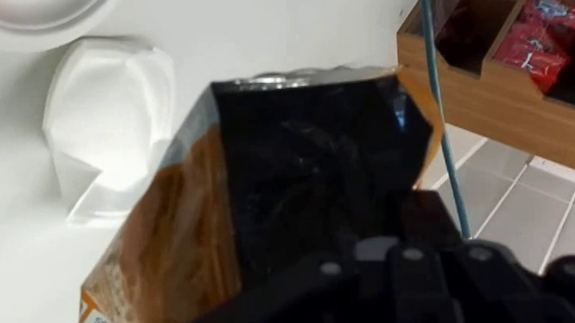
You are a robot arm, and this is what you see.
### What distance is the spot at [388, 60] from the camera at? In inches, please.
33.2 inches

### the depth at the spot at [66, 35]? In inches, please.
13.7 inches

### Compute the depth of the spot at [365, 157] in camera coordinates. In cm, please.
16.7 centimetres

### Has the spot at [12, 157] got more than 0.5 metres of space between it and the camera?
No

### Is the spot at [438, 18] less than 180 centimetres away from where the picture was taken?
Yes

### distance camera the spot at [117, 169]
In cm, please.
41.2 centimetres

